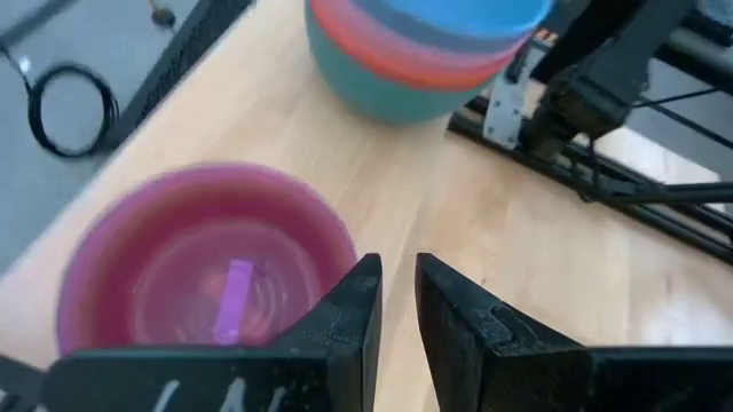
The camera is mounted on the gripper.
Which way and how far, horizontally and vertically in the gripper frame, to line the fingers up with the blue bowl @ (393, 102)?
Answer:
0.6 cm to the right and 3.8 cm up
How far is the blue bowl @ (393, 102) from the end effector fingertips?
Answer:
about 17.3 cm
